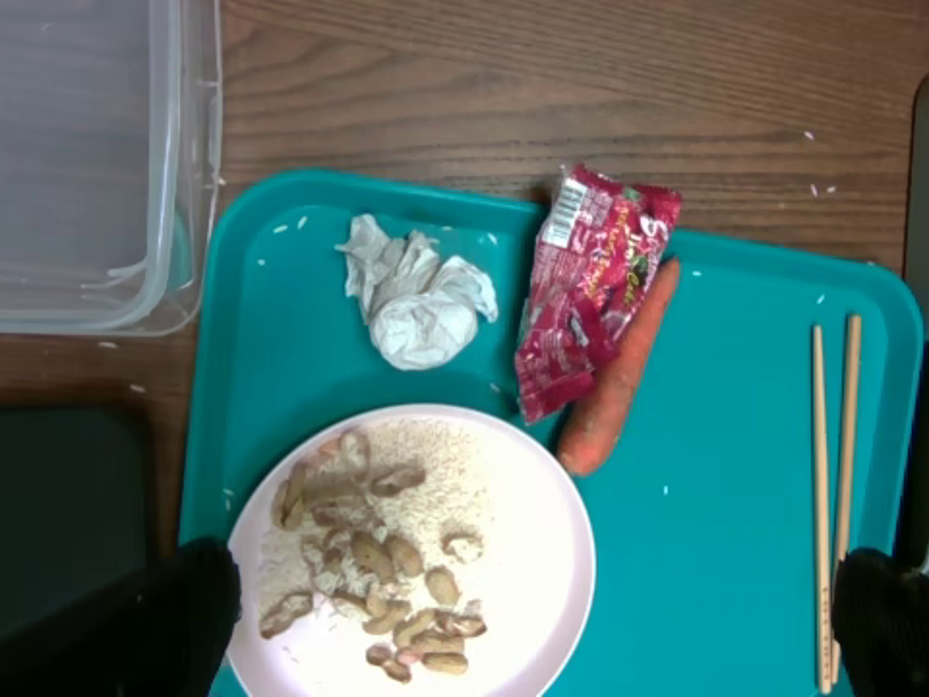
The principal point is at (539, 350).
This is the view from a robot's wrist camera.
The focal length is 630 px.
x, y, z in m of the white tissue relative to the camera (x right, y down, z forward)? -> (-0.054, -0.025, 0.298)
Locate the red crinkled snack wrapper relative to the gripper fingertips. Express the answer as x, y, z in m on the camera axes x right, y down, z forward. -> (0.036, -0.095, 0.222)
